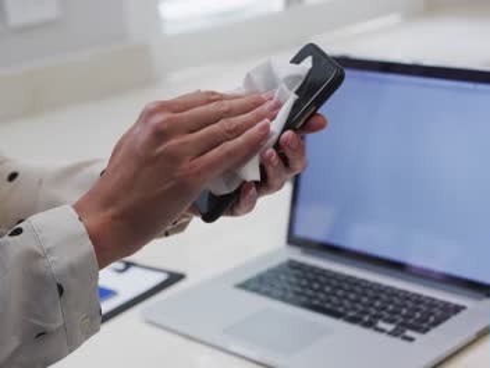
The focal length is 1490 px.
the laptop keyboard distance to camera:
1.41 meters
less depth (the shirt cuff near 71,271 vs point 409,280):
the shirt cuff near 71,271
point-to-point distance the shirt cuff near 71,271–the clipboard near 131,286:
0.36 meters
farther one between the white tissue and the clipboard:
the clipboard
farther object (point 13,278 | point 39,120):
point 39,120
the laptop keyboard near 352,300 → the white tissue near 283,94 length:
0.25 meters
point 13,92 depth (from camera):
1.96 meters
